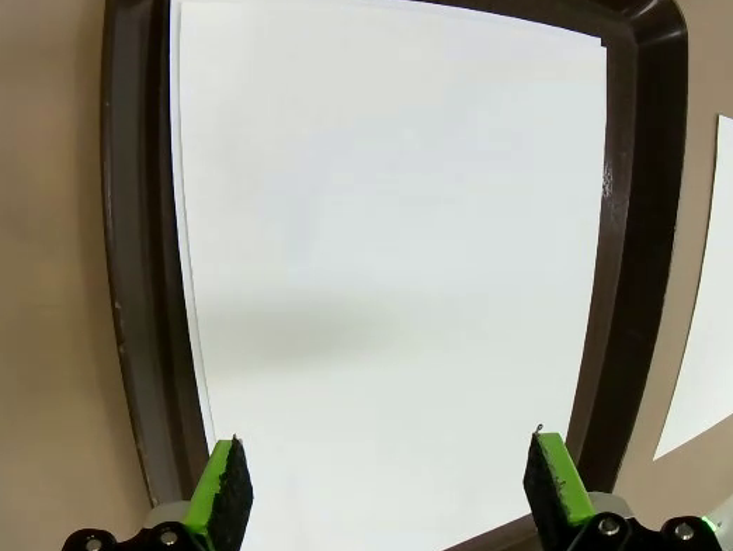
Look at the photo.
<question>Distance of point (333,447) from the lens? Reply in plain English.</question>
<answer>Estimated at 22.9 centimeters.</answer>
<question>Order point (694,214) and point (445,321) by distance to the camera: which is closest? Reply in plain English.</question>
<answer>Point (445,321), I think.</answer>
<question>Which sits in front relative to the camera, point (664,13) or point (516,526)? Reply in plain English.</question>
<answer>Point (664,13), I think.</answer>
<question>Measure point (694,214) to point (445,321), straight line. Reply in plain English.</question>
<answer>~22.1 centimeters</answer>
